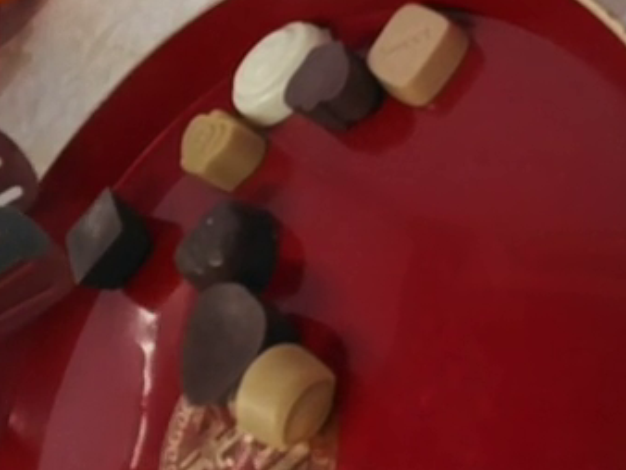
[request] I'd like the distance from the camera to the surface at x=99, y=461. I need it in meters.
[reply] 0.304 m
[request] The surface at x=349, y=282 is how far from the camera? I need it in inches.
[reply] 10.1 in
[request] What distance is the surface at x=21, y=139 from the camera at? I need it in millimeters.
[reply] 449 mm
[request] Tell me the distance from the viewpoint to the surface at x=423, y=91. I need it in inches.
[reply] 10.1 in
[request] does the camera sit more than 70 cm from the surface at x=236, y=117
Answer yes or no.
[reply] No
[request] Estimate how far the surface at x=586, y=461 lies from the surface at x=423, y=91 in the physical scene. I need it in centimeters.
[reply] 11.3 cm
